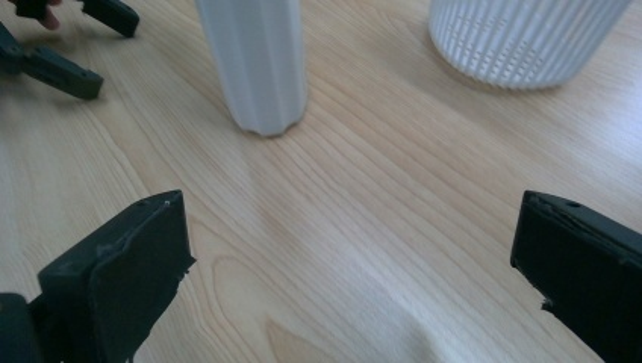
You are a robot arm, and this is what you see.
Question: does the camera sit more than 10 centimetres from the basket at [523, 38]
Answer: yes

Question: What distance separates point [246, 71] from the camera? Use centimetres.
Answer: It's about 17.7 centimetres away.

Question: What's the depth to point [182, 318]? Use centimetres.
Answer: 15.1 centimetres, roughly.

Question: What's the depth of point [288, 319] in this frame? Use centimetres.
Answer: Depth: 14.9 centimetres.

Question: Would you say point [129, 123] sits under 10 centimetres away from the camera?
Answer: no

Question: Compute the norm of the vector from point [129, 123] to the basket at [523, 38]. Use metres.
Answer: Roughly 0.264 metres.

